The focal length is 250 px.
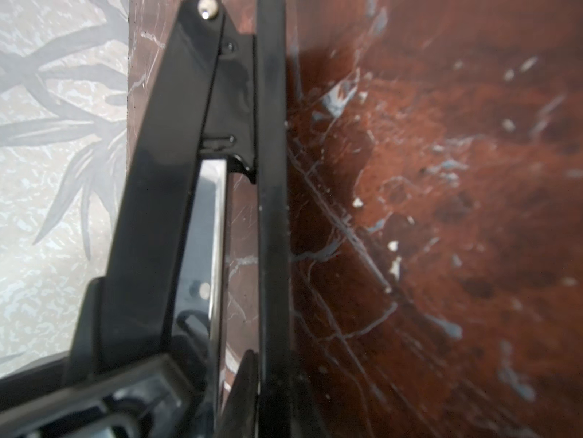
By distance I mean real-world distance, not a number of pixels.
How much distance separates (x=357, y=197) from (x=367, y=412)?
0.060m

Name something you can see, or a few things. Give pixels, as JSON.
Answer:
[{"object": "silvery channel", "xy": [208, 227]}]

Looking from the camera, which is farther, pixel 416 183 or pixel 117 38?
pixel 117 38

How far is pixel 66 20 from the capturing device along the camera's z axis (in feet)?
1.065

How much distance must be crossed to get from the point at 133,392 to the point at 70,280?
450 mm

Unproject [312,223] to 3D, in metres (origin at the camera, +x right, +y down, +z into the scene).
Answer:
(0.007, 0.002, 0.088)

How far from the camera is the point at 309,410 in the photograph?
2.55 inches

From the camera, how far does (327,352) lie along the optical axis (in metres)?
0.085

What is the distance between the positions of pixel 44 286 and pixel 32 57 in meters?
0.309

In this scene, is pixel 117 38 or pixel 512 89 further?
pixel 117 38

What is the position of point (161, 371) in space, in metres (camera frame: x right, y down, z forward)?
(-0.033, 0.036, 0.058)

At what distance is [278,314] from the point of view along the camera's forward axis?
0.063 meters

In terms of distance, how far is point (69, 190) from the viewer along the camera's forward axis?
1.150 ft

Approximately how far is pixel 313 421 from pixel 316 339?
2.7cm

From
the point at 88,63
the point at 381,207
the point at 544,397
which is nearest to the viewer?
the point at 544,397

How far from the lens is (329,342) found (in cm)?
8.4

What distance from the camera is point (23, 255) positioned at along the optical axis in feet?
1.060

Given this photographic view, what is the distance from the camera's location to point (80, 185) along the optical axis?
359mm
